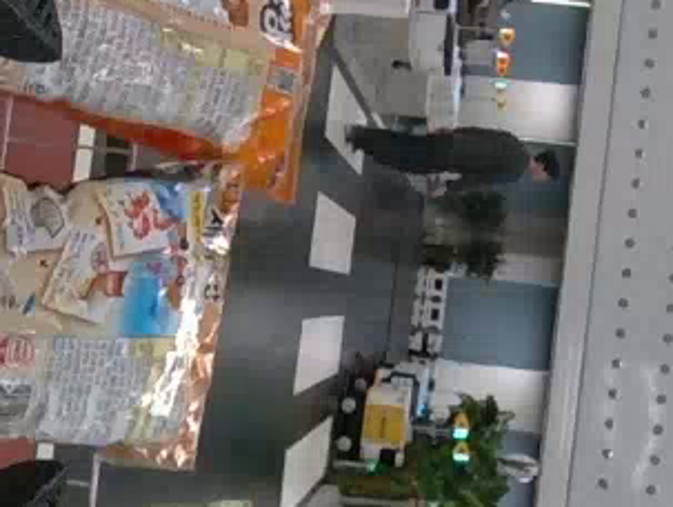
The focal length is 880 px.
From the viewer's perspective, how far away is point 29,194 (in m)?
0.409

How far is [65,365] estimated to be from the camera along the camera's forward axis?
16.58 inches

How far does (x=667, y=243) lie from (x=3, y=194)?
0.326 m

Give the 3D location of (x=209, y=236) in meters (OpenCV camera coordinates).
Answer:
(-0.066, -0.009, 0.468)

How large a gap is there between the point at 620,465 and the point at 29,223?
1.033ft

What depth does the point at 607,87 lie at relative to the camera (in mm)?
458

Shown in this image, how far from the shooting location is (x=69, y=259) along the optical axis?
41.1 cm

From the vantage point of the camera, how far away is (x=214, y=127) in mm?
465

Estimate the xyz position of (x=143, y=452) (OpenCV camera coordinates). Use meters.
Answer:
(-0.103, 0.108, 0.480)

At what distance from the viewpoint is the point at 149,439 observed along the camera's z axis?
1.539 feet

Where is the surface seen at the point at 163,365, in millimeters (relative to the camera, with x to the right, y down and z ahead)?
(-88, 58, 455)

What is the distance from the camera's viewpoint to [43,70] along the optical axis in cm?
42.2

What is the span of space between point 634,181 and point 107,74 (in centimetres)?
27.4

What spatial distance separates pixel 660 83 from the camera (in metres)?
0.453

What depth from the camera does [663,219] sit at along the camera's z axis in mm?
451
